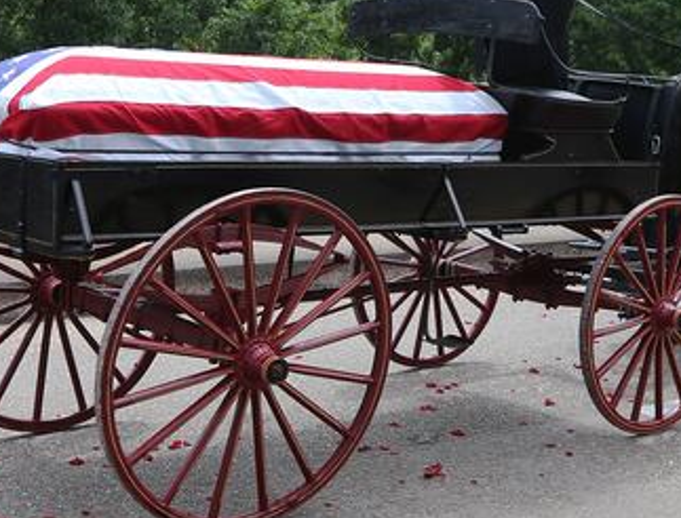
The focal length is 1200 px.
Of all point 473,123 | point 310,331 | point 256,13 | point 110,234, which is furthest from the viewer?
point 256,13

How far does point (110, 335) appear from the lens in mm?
3666

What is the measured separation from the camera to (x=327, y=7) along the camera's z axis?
18.3 metres

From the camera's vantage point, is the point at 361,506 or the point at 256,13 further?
the point at 256,13

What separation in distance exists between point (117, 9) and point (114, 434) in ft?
41.8

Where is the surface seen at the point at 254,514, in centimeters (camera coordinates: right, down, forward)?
(-29, 87, 415)

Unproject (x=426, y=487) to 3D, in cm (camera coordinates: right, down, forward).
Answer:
(33, 87, 460)

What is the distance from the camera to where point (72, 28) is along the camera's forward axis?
15.9 metres

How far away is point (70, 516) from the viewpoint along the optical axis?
428cm

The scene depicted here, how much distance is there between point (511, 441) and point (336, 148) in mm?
1627

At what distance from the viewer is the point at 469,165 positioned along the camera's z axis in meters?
4.68

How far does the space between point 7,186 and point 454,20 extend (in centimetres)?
203

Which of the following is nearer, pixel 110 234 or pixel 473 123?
pixel 110 234

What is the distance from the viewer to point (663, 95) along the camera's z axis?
6.45 meters

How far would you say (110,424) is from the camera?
3701 millimetres

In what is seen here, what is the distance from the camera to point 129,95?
395 centimetres

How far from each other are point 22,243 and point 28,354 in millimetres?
2832

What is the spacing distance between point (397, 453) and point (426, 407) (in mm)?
683

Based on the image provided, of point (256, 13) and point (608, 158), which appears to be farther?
point (256, 13)

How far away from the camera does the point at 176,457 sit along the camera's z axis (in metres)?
4.92

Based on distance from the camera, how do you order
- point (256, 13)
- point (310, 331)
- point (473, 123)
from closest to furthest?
point (473, 123) < point (310, 331) < point (256, 13)

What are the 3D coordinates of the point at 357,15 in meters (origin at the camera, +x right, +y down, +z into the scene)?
(0.08, -1.11, 5.43)

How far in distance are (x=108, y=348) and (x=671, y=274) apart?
8.95 feet
